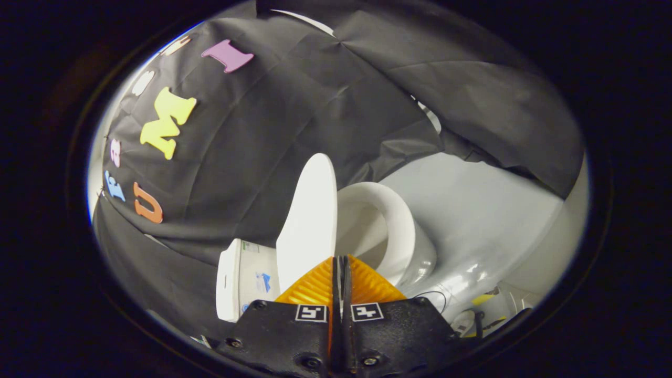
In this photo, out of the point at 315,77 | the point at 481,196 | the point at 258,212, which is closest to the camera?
the point at 481,196

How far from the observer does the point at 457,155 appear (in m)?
0.731

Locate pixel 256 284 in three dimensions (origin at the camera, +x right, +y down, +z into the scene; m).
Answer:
(-0.265, 0.339, 0.406)

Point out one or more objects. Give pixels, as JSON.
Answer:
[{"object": "white toilet lid", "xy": [310, 220]}, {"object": "open bowl", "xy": [391, 231]}]

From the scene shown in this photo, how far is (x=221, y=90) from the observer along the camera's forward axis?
519mm

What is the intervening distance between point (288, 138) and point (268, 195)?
0.428m

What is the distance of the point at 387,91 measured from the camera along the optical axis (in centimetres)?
67.2

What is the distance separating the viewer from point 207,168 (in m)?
0.721

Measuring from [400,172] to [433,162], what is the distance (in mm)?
240

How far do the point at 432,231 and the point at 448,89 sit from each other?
0.669 m

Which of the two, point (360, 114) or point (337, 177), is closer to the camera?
point (360, 114)

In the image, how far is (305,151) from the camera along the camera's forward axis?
97.0 cm

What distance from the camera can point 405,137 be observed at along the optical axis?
90.5 centimetres

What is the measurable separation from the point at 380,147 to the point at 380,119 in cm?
23.7

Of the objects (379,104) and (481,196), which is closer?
(481,196)

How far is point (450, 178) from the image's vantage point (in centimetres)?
74.4

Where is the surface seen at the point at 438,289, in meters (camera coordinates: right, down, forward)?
(0.388, 0.450, 0.475)

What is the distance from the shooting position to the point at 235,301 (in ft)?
0.983
